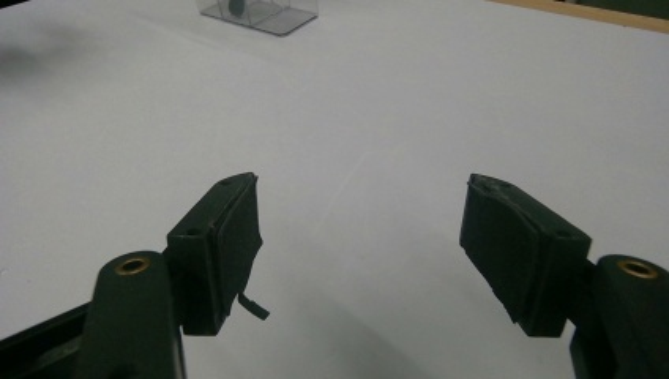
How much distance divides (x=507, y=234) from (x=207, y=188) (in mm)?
162

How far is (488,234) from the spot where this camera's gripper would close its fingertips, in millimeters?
39

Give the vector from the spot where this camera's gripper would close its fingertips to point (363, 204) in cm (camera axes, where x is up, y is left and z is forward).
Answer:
(-0.2, -0.7, 7.1)

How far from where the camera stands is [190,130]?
235 millimetres

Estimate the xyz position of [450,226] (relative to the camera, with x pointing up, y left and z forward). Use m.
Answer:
(-0.019, -0.058, 0.170)

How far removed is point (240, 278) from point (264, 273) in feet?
0.248

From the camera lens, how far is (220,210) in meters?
0.077

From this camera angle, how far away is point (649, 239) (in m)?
0.158

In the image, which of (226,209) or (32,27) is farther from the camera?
(32,27)

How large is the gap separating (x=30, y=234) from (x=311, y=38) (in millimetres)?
256

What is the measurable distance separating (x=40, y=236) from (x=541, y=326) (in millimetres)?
227

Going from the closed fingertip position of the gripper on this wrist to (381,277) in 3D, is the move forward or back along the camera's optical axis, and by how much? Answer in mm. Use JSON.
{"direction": "forward", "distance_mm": 42}

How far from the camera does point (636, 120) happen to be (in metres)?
0.214

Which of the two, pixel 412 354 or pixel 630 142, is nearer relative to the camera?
pixel 412 354

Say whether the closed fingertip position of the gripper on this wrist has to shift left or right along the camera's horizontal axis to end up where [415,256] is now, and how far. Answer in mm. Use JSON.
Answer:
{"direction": "right", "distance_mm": 29}

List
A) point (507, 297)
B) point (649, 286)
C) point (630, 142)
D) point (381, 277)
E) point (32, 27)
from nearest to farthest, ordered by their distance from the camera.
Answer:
point (649, 286)
point (507, 297)
point (381, 277)
point (630, 142)
point (32, 27)

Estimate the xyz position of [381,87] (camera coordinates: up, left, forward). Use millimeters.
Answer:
(76, -35, 257)

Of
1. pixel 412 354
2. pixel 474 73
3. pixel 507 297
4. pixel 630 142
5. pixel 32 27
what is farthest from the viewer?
pixel 32 27

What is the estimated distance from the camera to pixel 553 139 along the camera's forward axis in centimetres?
20.7

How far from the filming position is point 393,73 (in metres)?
0.269

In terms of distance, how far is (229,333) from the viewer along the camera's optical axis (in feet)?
0.462

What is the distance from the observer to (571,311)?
0.072 m

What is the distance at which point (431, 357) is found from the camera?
131 mm

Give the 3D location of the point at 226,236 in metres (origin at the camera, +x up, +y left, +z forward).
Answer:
(-0.010, 0.024, 0.075)

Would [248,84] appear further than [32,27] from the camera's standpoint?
No

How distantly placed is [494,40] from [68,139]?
342 millimetres

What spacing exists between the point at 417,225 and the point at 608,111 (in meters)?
0.161
